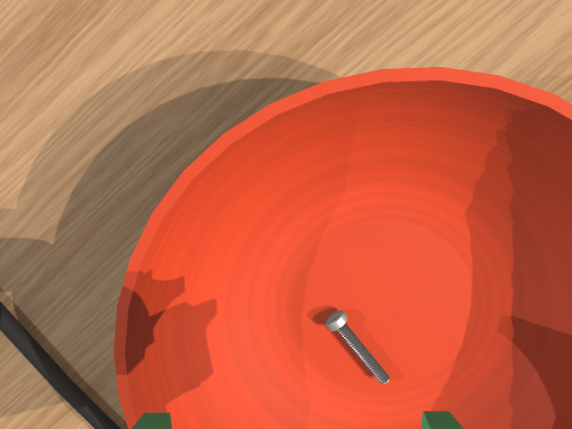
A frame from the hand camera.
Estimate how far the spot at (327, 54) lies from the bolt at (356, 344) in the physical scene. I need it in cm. 9.6cm
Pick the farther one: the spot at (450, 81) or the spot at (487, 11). the spot at (487, 11)
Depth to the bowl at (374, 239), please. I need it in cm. 17.6cm
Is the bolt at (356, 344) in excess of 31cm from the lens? nope
